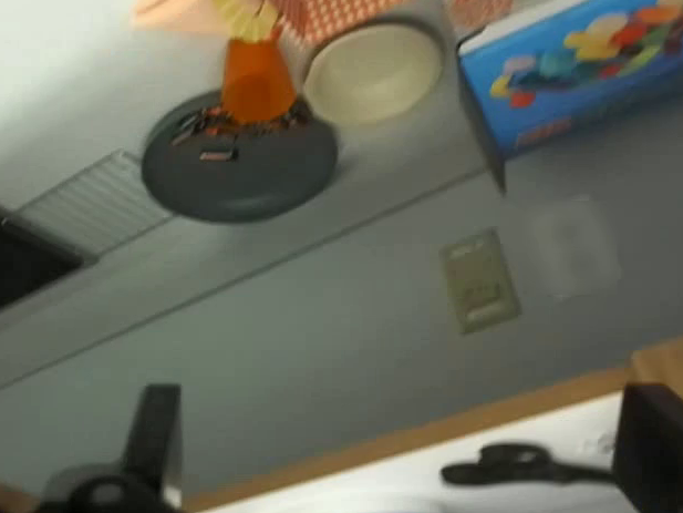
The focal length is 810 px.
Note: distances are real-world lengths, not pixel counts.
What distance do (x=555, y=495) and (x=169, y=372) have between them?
58.8cm

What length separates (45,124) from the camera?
91.4cm

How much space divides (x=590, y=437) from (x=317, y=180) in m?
0.568

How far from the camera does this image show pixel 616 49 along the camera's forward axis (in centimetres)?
73.9

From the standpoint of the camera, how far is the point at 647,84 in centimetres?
79.2

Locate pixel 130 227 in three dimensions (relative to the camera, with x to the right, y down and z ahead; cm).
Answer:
(-29.5, -4.1, 111.0)

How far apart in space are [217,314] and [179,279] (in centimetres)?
9.2

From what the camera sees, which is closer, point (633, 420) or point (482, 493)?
point (633, 420)

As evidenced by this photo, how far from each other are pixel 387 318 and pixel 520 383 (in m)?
0.180

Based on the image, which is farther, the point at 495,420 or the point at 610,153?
the point at 610,153

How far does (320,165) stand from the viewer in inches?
40.49

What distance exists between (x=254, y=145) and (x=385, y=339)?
0.284 m

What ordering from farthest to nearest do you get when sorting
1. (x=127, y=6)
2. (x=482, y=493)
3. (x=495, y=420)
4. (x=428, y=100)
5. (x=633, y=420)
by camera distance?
1. (x=428, y=100)
2. (x=127, y=6)
3. (x=482, y=493)
4. (x=495, y=420)
5. (x=633, y=420)

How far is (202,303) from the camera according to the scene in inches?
44.63

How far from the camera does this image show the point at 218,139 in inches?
38.57

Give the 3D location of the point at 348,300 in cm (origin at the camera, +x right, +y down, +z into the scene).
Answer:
(0.6, 5.5, 101.1)

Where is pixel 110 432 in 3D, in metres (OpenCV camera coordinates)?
(-0.333, 0.254, 1.128)

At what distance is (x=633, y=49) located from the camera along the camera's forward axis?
743 millimetres

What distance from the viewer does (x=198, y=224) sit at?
113.0 centimetres

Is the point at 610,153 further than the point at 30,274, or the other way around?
the point at 30,274

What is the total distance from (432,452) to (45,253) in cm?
76.8

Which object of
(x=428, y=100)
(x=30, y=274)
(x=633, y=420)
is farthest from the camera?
(x=30, y=274)

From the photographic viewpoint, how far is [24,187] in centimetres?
100.2
